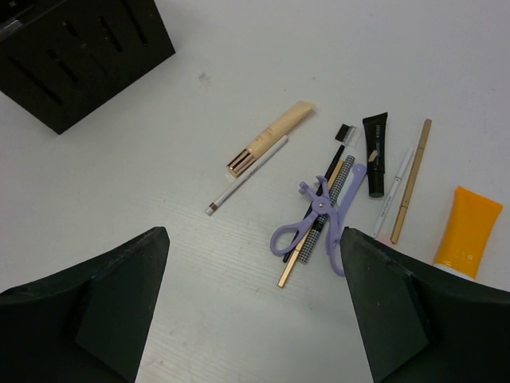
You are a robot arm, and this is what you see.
1. If x increases rightward in the image, is the image x of the orange tube @ 475,213 minus the image x of the beige tube @ 296,113 negative or positive?
positive
2. Tapping the orange tube @ 475,213 on its left side as the camera sees it: will that move the orange tube @ 475,213 away from the black tube @ 374,125?
yes
3. Rotate the picture 90 degrees clockwise. Does the black tube @ 374,125 end up above or below the white pencil @ 284,140?
below
4. An instruction says 'move ___ from the white pencil @ 284,140 to reach the tan pencil @ 425,131' in the camera's view. Which word would make it wrong, left or right?
left
5. Suppose a haze effect is added that grows stronger toward the top of the picture; which of the orange tube @ 475,213 or the black tube @ 374,125 looks hazier?
the black tube
6. If x-coordinates increased from the right edge toward the left edge, would the beige tube @ 296,113 have a lower x-coordinate than the tan pencil @ 425,131?
no
